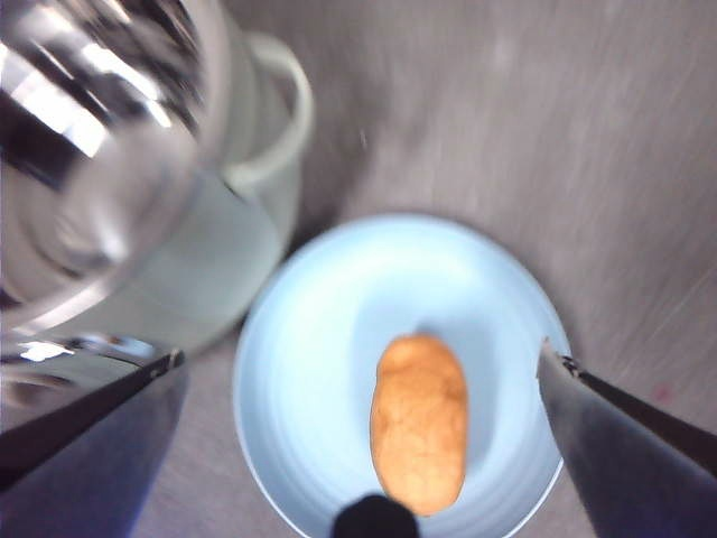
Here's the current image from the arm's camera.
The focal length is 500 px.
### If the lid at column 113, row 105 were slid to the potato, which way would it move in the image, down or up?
Down.

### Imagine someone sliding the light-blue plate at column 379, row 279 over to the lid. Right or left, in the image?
Left.

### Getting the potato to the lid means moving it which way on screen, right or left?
Left.

